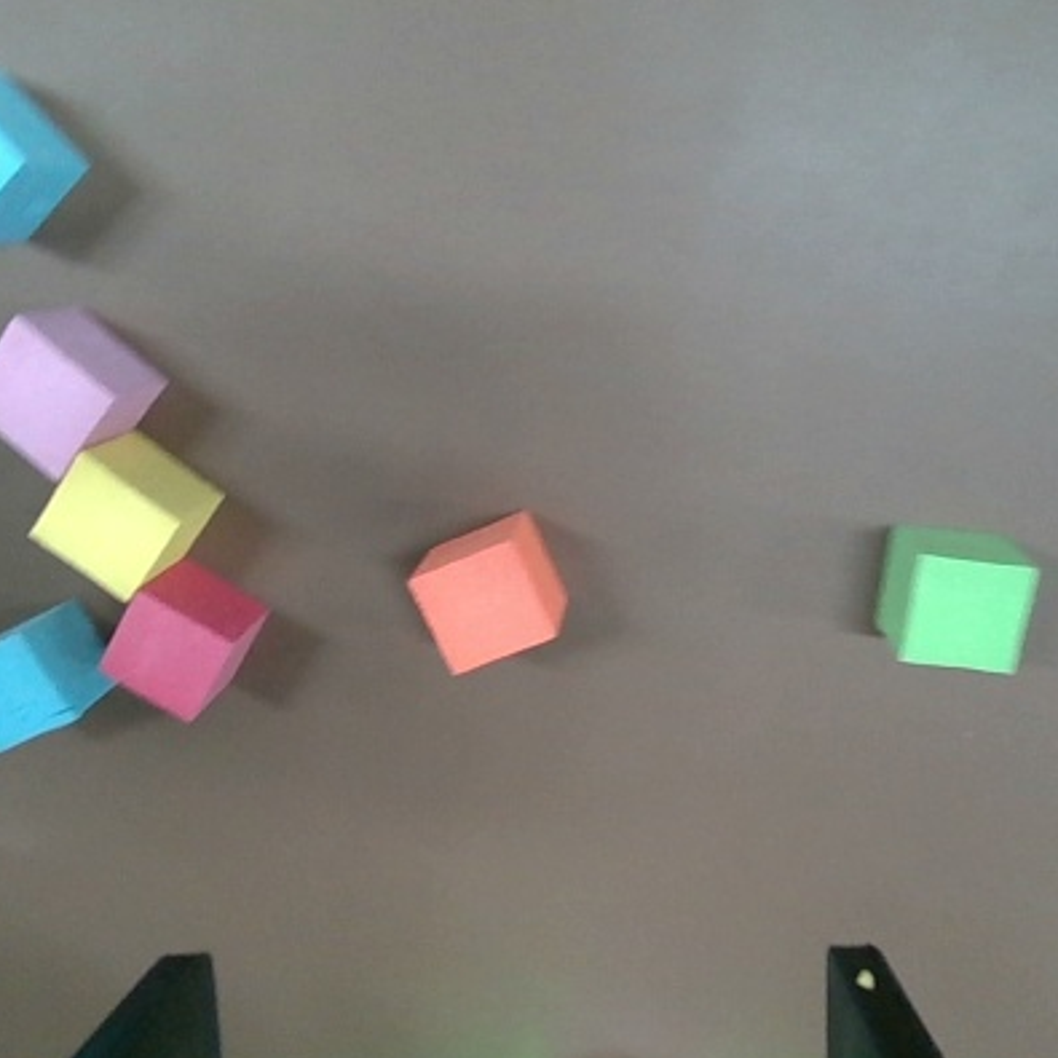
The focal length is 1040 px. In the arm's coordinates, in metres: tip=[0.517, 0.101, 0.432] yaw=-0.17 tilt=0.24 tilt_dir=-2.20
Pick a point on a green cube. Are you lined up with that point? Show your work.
Green cube: pixel (962, 598)
Spot straight below the gripper: (649, 437)
Offset right in the picture ≈ 0.163 m
Offset up in the picture ≈ -0.070 m
Picture right, in the arm's axes = (cos(yaw), sin(yaw)) = (cos(-0.17), sin(-0.17)) = (0.986, -0.169)
Picture up, in the arm's axes = (-sin(yaw), cos(yaw)) = (0.169, 0.986)
Move = offset right × picture right + offset up × picture up = 0.163 × (0.986, -0.169) + (-0.070) × (0.169, 0.986) = (0.149, -0.097) m
Goal = tip + move = (0.517, 0.101) + (0.149, -0.097) = (0.666, 0.004) m
Length of the move = √(0.149² + (-0.097)²) = 0.178 m
Lined up (within 0.02 m)? 0.178 ≥ 0.02, so no
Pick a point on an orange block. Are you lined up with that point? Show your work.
Orange block: pixel (486, 593)
Spot straight below the gripper: (649, 437)
Offset right in the picture ≈ -0.084 m
Offset up in the picture ≈ -0.072 m
Picture right, in the arm's axes = (cos(yaw), sin(yaw)) = (cos(-0.17), sin(-0.17)) = (0.986, -0.169)
Picture up, in the arm's axes = (-sin(yaw), cos(yaw)) = (0.169, 0.986)
Move = offset right × picture right + offset up × picture up = -0.084 × (0.986, -0.169) + (-0.072) × (0.169, 0.986) = (-0.095, -0.057) m
Goal = tip + move = (0.517, 0.101) + (-0.095, -0.057) = (0.422, 0.044) m
Length of the move = √((-0.095)² + (-0.057)²) = 0.111 m
Lined up (within 0.02 m)? 0.111 ≥ 0.02, so no
